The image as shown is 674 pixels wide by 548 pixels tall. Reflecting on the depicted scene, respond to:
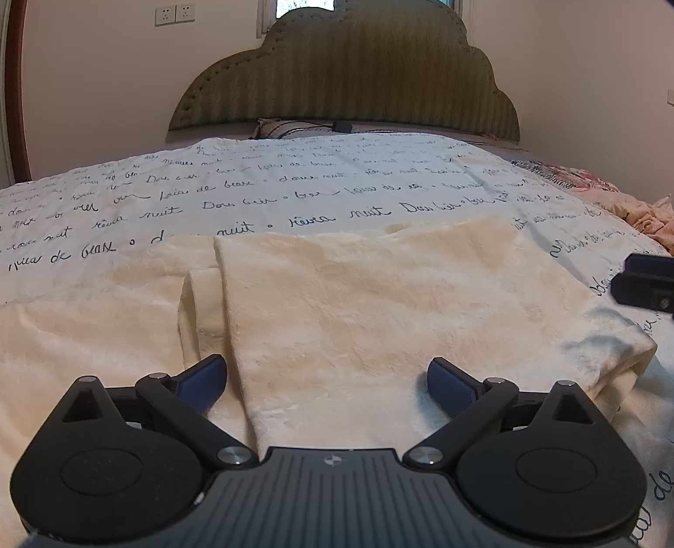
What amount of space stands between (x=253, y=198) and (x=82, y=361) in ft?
0.800

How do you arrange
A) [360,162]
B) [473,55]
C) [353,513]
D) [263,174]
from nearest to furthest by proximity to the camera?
[353,513]
[263,174]
[360,162]
[473,55]

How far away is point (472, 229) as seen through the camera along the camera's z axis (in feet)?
0.851

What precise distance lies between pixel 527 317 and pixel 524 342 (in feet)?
0.081

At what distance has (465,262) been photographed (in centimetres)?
21.8

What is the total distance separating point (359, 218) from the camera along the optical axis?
29.6 centimetres

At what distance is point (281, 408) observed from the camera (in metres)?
0.113

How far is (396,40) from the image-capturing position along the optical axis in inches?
47.80

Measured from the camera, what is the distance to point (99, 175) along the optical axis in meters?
0.383

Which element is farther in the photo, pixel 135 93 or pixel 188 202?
pixel 135 93

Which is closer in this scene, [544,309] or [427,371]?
[427,371]

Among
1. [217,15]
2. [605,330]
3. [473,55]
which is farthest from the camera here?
[473,55]

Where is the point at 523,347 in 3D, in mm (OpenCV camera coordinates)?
(99, 38, 151)

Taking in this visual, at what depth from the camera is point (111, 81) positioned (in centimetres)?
89.1

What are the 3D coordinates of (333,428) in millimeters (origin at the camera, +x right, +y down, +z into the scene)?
(-1, 56, 109)

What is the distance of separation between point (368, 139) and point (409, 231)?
48.0 cm

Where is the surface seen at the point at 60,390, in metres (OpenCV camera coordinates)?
(-0.120, 0.049, 0.097)

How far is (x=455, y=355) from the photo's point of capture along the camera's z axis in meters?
0.145

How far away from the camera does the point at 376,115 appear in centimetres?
139.9

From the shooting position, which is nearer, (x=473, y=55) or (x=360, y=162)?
(x=360, y=162)

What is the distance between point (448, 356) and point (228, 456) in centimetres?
11.4

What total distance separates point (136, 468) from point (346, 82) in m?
1.498

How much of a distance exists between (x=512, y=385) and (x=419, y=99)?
1648 mm
